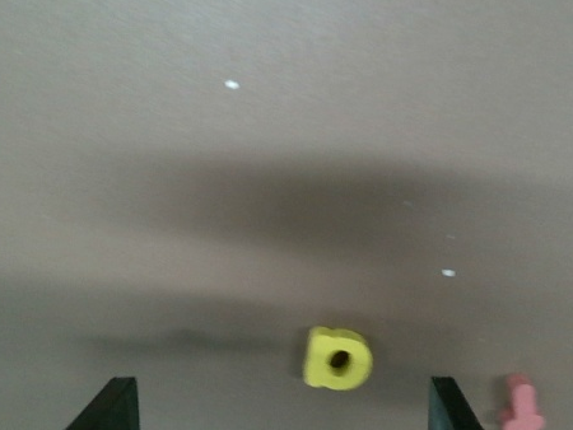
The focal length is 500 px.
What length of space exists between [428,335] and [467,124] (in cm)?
8.9

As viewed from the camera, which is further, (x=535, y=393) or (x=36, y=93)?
(x=535, y=393)

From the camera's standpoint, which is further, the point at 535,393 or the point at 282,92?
the point at 535,393

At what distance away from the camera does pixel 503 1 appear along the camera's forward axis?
0.172 m

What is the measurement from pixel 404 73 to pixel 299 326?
0.358 ft

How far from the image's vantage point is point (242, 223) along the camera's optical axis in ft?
0.639

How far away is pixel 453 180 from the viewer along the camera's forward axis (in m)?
0.190

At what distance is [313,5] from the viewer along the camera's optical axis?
17.4 centimetres

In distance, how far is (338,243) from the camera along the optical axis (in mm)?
197

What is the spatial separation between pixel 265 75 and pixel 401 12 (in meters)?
0.055

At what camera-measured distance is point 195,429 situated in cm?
21.9

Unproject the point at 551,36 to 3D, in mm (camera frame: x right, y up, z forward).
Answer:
(99, 67, 175)

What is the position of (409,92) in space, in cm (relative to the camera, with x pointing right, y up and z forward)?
(4.6, 4.6, 18.1)

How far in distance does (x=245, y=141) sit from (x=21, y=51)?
0.281ft

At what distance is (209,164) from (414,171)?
79 millimetres

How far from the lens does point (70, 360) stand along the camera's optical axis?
21.0 centimetres

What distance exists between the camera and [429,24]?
0.175m

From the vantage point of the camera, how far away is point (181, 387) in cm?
21.3

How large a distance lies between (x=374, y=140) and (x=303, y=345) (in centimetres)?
9.0

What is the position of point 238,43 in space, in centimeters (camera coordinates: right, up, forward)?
(-1.7, 6.2, 17.8)
